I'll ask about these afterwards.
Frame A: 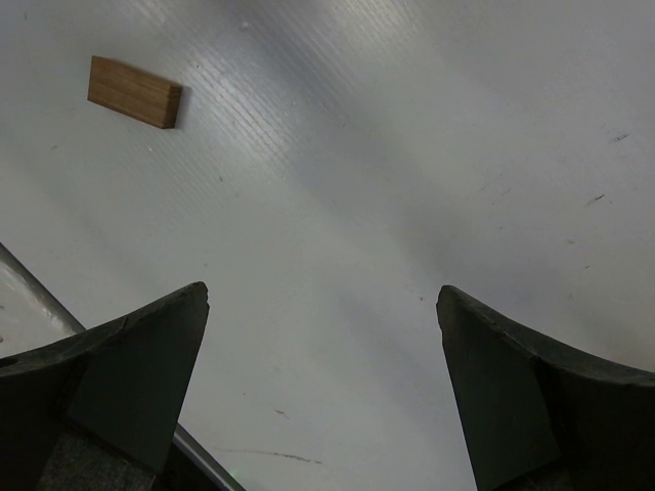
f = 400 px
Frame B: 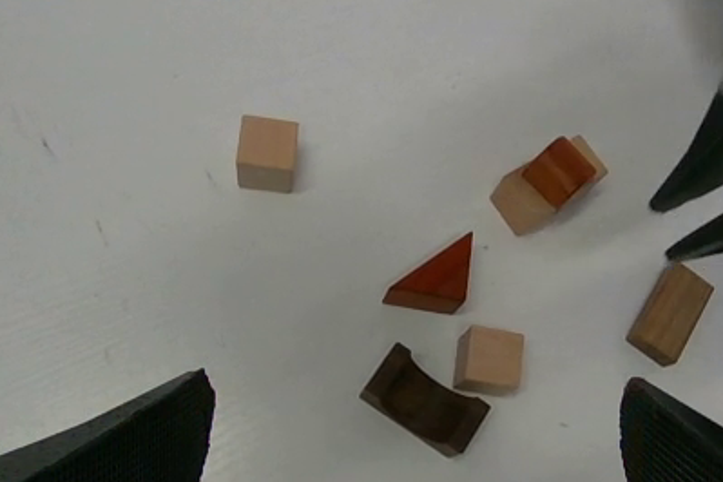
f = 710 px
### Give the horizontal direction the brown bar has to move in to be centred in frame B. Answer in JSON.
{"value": "left"}

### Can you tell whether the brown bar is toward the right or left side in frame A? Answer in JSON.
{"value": "left"}

